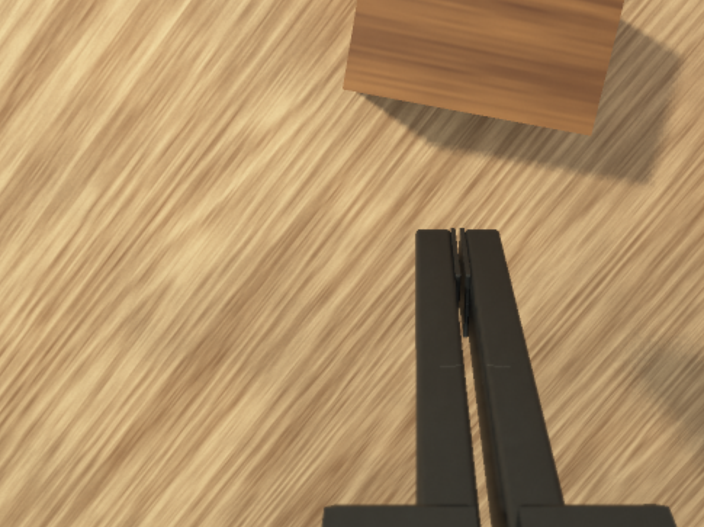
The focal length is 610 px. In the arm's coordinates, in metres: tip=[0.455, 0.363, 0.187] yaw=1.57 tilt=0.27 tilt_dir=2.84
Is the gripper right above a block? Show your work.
Block: pixel (481, 35)
Going straight down, the gripper lands at: (420, 180)
Offset right in the picture ≈ 0.016 m
Offset up in the picture ≈ 0.052 m
Picture right, in the arm's axes = (cos(yaw), sin(yaw)) = (cos(1.57), sin(1.57)) = (0.001, 1.000)
Picture up, in the arm's axes = (-sin(yaw), cos(yaw)) = (-1.000, 0.001)
Move = offset right × picture right + offset up × picture up = 0.016 × (0.001, 1.000) + 0.052 × (-1.000, 0.001) = (-0.052, 0.016) m
Target = tip + move = (0.455, 0.363) + (-0.052, 0.016) = (0.403, 0.379) m
Length of the move = √((-0.052)² + 0.016²) = 0.054 m
Lined up (within 0.02 m)? 0.054 ≥ 0.02, so no
